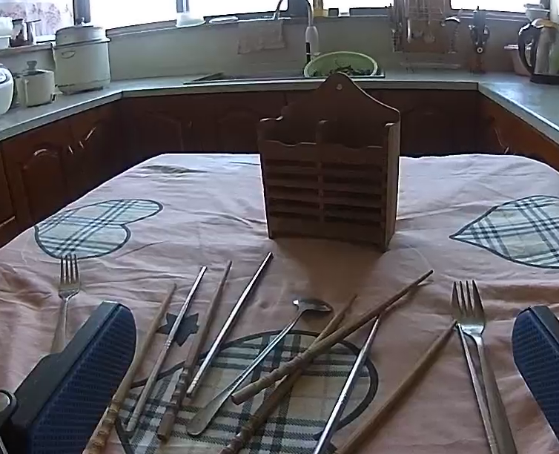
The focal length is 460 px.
more distant: the point at (445, 90) or the point at (193, 420)	the point at (445, 90)
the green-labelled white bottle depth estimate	not visible
wooden utensil holder (x, y)	(328, 177)
spoon in frame	yes
